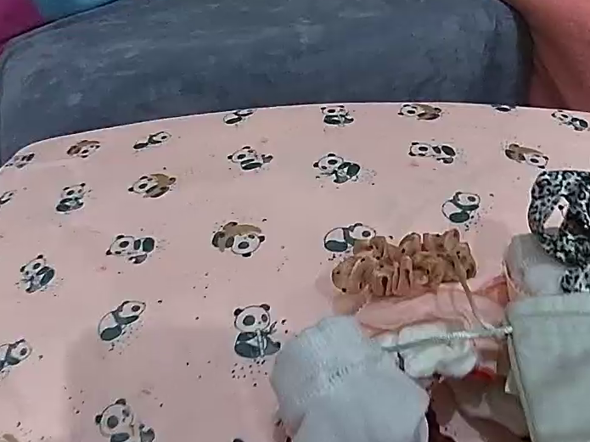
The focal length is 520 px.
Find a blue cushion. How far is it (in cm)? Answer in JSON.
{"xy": [257, 41], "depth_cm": 53.8}
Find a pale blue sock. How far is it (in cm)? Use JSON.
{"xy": [351, 414], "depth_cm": 17.1}
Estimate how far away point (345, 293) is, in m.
0.290
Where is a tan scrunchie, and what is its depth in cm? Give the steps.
Position in the image: (401, 265)
Opposite edges: (331, 274), (472, 255)
Size in pixels = √((472 − 331)² + (274 − 255)²) = 142 px
Physical size ≈ 7.5 cm
Distance = focal length × physical size ÷ size in pixels = 520 × 7.5 ÷ 142 = 27.5 cm
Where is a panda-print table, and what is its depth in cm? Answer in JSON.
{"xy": [147, 338], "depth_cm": 27.3}
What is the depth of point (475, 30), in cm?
63.2
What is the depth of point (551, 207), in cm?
23.5
